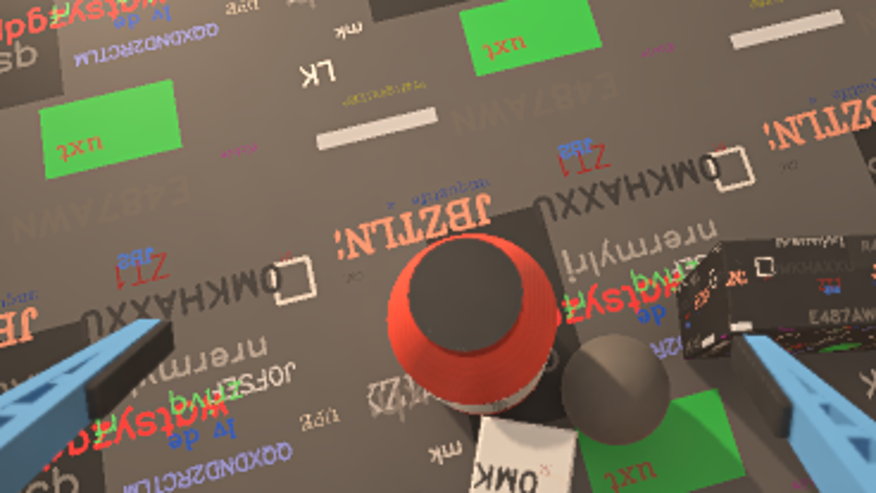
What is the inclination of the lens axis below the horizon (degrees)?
74 deg.
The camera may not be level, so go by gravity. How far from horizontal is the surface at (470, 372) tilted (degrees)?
60 deg.
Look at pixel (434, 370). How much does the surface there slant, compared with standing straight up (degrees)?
30 deg.
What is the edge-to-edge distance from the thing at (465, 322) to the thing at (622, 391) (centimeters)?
0.7 centimetres.
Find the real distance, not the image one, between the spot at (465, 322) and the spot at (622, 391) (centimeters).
8.8 centimetres.
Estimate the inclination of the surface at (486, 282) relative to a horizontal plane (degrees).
0 deg.
